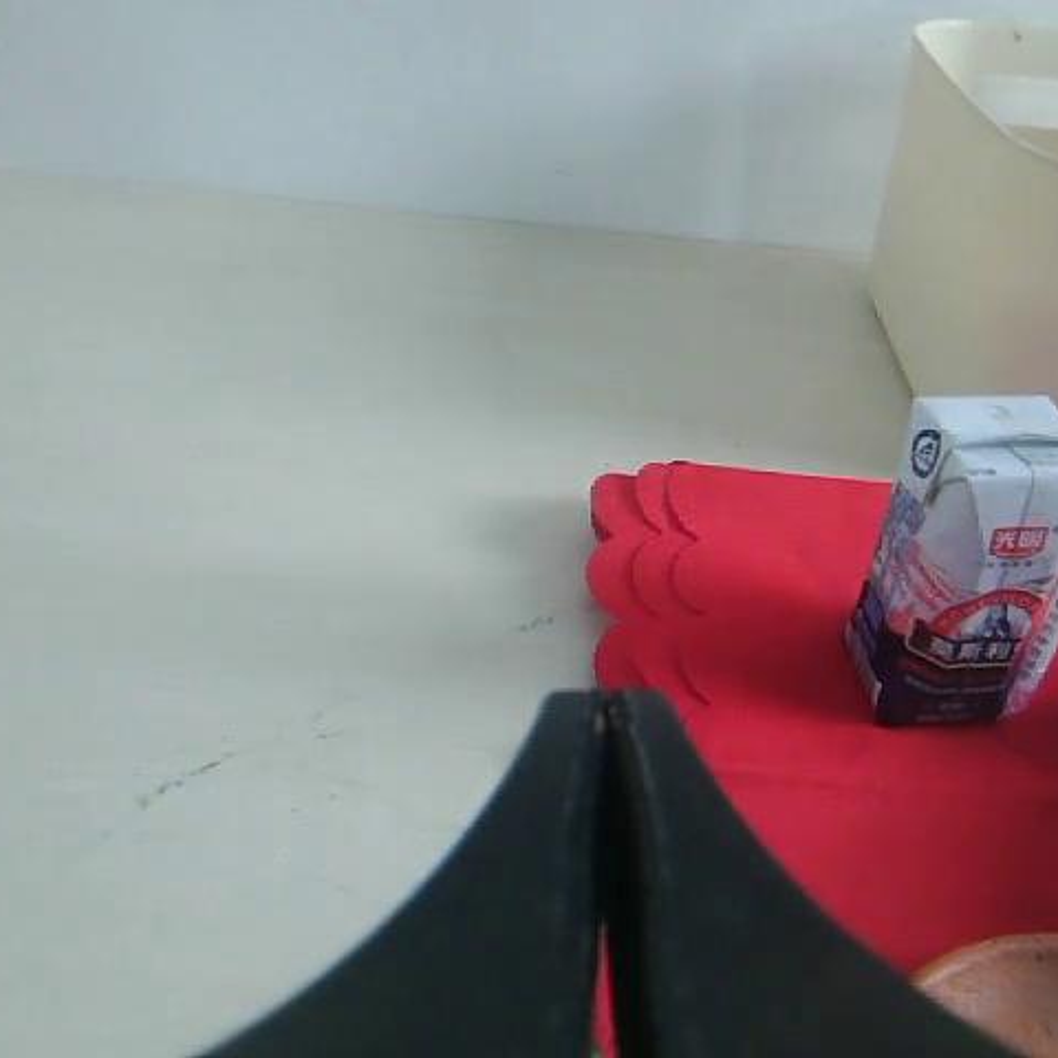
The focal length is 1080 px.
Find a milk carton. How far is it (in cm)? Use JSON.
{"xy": [1001, 519], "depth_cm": 29.6}
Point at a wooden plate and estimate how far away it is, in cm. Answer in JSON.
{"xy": [1052, 992], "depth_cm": 27.7}
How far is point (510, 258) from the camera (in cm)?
63.7
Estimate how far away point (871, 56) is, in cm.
61.5
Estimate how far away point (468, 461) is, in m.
0.47
